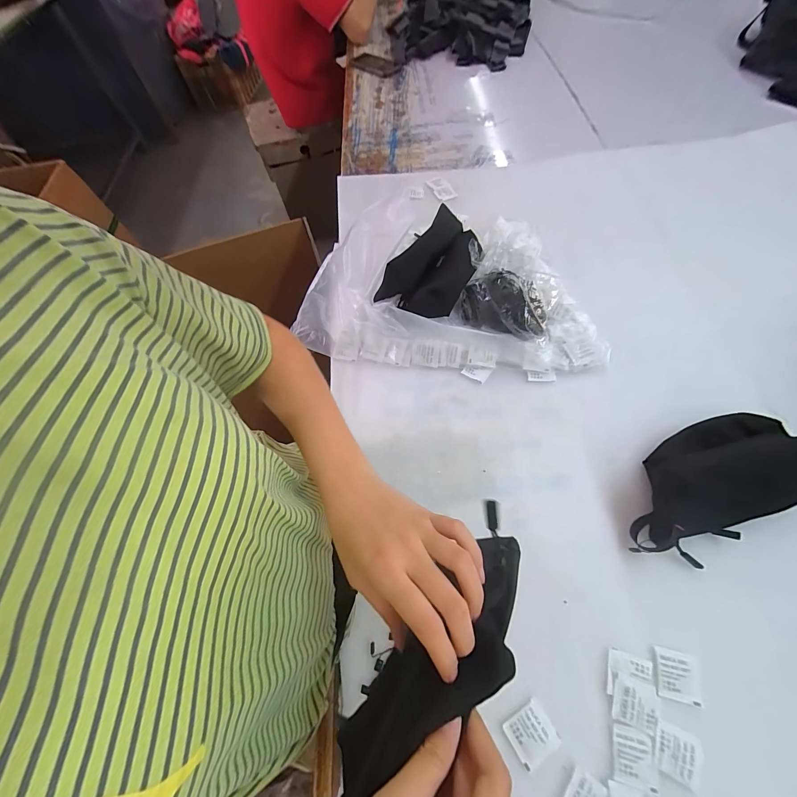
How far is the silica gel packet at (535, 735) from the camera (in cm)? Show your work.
Edges: (517, 710), (546, 758)
True size ≈ 5.3 cm
Apparent size = √((546 − 517)² + (758 − 710)²) = 56 px
Focal length ≈ 340 px
Distance = focal length × true size ÷ apparent size = 340 × 5.3 ÷ 56 = 32.2 cm
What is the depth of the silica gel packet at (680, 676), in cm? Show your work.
Edges: (654, 646), (702, 706)
True size ≈ 7.5 cm
Apparent size = √((702 − 654)² + (706 − 646)²) = 77 px
Distance = focal length × true size ÷ apparent size = 340 × 7.5 ÷ 77 = 33.1 cm
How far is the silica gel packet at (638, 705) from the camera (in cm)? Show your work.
Edges: (612, 695), (660, 715)
True size ≈ 5.0 cm
Apparent size = √((660 − 612)² + (715 − 695)²) = 52 px
Distance = focal length × true size ÷ apparent size = 340 × 5.0 ÷ 52 = 32.7 cm
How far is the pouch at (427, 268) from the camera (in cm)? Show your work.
Edges: (457, 217), (402, 309)
True size ≈ 16.5 cm
Apparent size = √((457 − 402)² + (309 − 217)²) = 107 px
Distance = focal length × true size ÷ apparent size = 340 × 16.5 ÷ 107 = 52.4 cm
